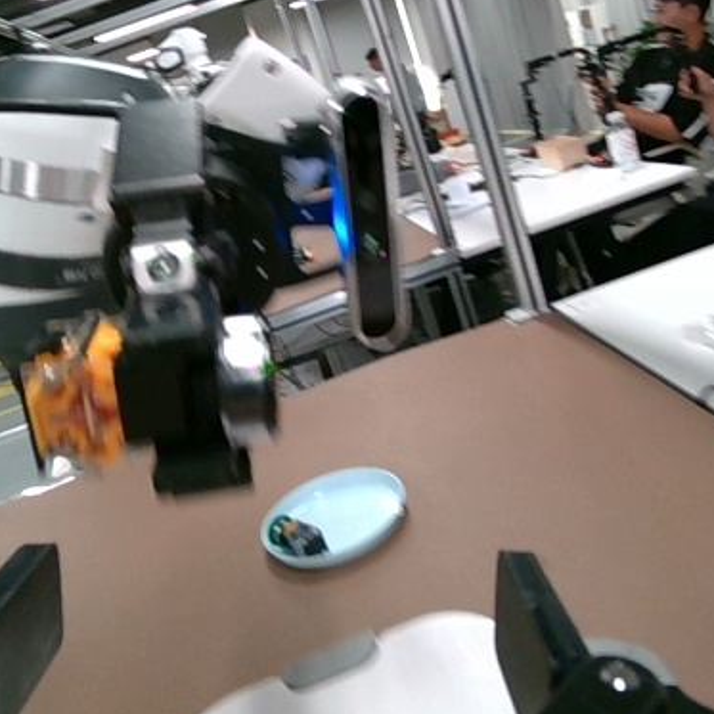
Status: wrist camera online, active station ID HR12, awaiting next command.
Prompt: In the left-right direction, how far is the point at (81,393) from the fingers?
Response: left 76 mm

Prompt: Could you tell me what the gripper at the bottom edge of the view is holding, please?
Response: Nothing; its jaws are open

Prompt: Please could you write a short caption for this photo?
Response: Robot workspace with a pale blue dish

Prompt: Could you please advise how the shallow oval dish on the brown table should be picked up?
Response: Grip it gently by the rim and keep it level so nothing slides out.

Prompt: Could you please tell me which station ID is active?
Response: HR12

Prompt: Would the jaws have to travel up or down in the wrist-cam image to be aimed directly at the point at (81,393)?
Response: up

